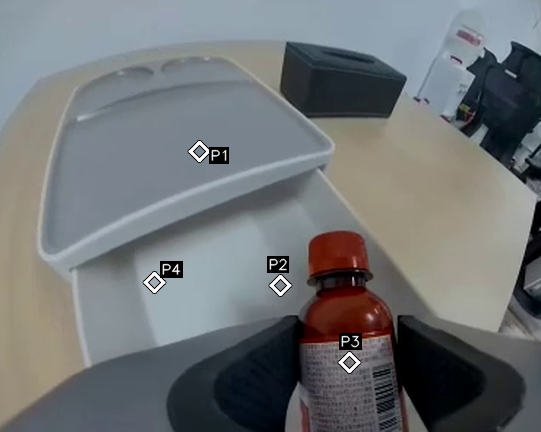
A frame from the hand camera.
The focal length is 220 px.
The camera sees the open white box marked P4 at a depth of 15.1 centimeters.
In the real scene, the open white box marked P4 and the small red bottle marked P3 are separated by 13.5 centimeters, point to point.
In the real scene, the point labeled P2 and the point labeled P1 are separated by 10.4 centimeters, point to point.
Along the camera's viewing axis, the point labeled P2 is 15.9 centimeters out.
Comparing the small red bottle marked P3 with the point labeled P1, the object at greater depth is the point labeled P1.
